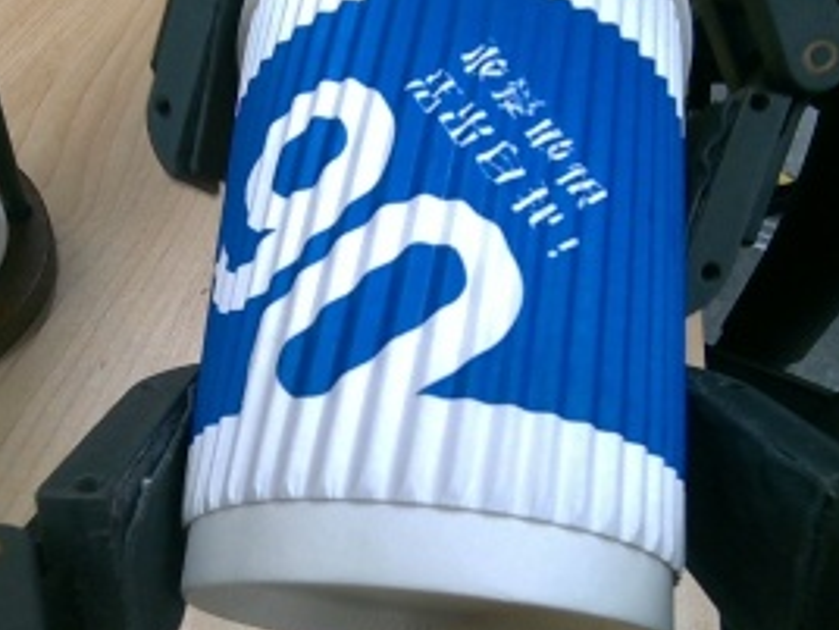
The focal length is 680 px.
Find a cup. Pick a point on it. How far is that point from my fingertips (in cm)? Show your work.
Where the fingertips would meet: at (419, 415), depth: about 11.4 cm
Cup: at (449, 308), depth: about 6.4 cm
Ahead = object depth - fingertip depth = 6.4 - 11.4 = -5.0 cm
Right of the fingertips: about -0.1 cm
Down from the fingertips: about -1.3 cm
Straight-line distance = sqrt(ahead^2 + right^2 + down^2) = sqrt((-5.0)^2 + (-0.1)^2 + (-1.3)^2) = 5.2 cm
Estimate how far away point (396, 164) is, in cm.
6.8
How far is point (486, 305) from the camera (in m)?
0.064
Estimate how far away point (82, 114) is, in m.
0.257
